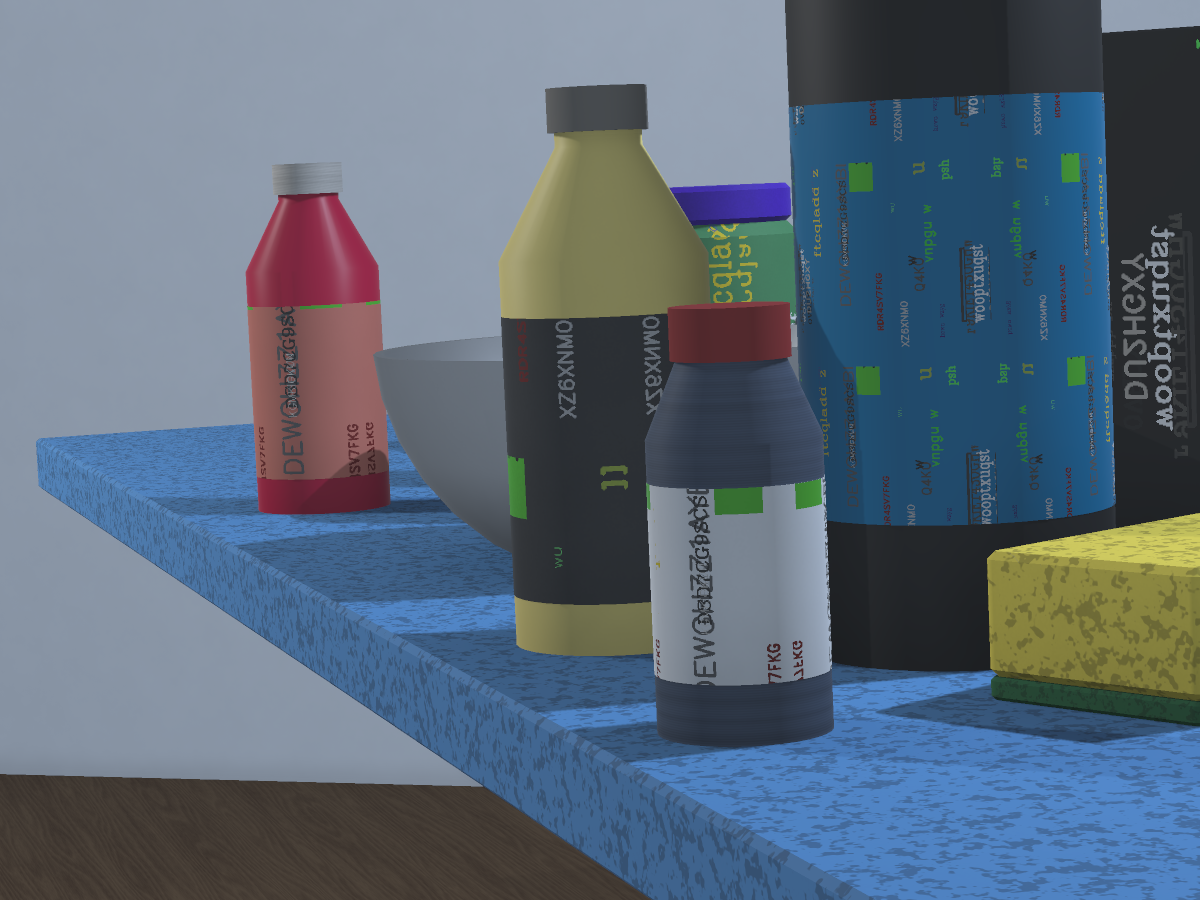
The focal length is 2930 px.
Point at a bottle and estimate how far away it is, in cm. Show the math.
Pixel: (737, 535)
Edge pixels: (728, 303), (746, 746)
Span in the image = sqrt((746 - 728)**2 + (746 - 303)**2) = 443 px
True span ~ 10.7 cm
Depth = focal length * true span / span in the image = 2930 * 10.7 / 443 = 70.8 cm
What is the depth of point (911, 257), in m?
0.79
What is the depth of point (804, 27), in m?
0.81
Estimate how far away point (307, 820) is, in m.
4.05
